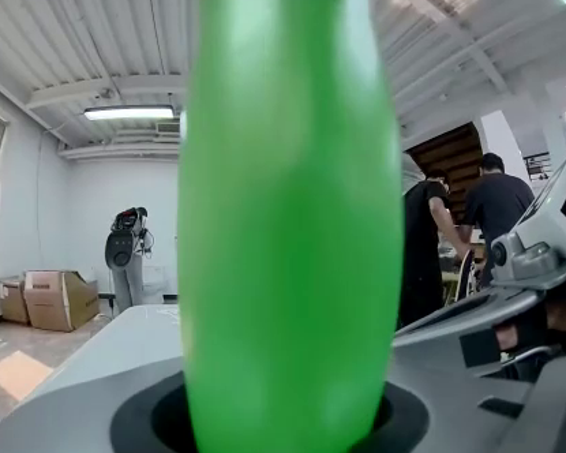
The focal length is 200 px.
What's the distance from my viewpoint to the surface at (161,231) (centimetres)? The distance from the camera to the surface at (161,231) is 300cm.
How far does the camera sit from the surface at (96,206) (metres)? In this image, the depth of the surface at (96,206) is roughly 2.66m.
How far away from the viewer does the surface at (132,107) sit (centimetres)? The surface at (132,107) has a depth from the camera of 185cm.
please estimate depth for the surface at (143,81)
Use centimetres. Along the camera's viewing axis, the surface at (143,81) is 172cm out.
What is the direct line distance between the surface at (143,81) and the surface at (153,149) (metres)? The segment joining the surface at (143,81) and the surface at (153,149) has a length of 1.18m.
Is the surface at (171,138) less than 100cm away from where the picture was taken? Nope
